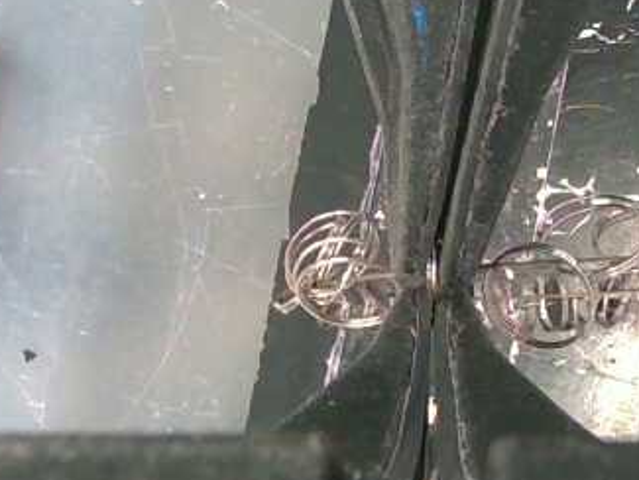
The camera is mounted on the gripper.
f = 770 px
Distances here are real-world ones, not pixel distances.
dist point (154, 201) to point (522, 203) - 0.264 m
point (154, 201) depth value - 0.538 m
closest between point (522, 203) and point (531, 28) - Point (531, 28)
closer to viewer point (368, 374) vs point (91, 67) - Point (368, 374)
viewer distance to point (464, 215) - 0.124 m
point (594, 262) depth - 0.350 m
